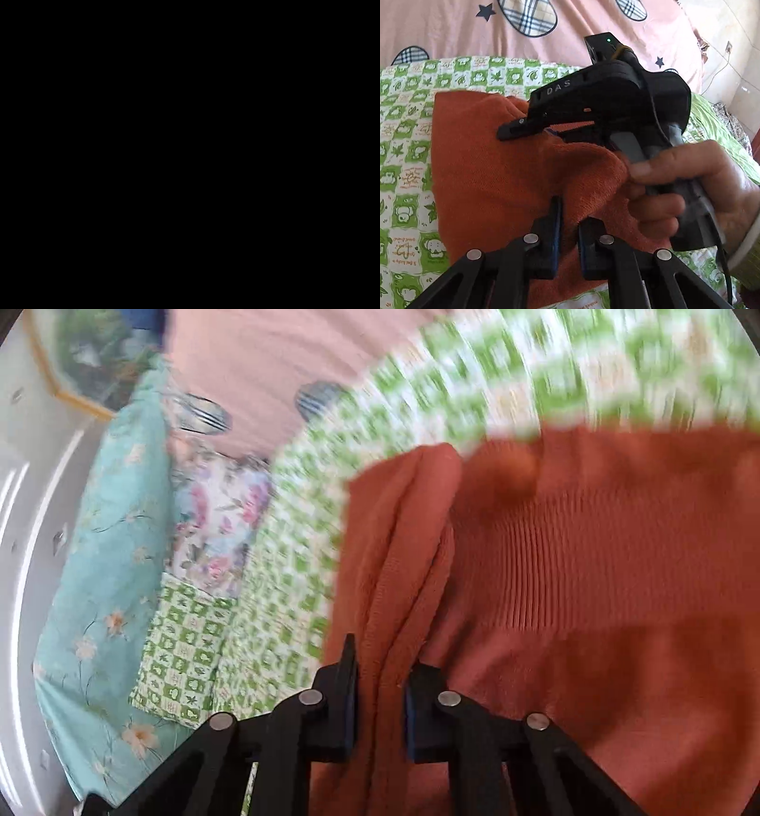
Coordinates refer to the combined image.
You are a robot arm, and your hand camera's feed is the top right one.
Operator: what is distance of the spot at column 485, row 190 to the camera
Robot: 15.2cm.
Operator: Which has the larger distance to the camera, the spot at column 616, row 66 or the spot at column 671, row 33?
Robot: The spot at column 671, row 33.
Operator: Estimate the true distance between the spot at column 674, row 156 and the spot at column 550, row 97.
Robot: 9.5cm.
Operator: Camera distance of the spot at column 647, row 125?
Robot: 12.9cm.
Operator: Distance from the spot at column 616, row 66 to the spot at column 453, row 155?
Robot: 17.2cm.
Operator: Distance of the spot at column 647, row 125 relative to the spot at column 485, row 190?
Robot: 14.5cm.
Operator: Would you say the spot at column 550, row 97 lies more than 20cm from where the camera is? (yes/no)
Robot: No.
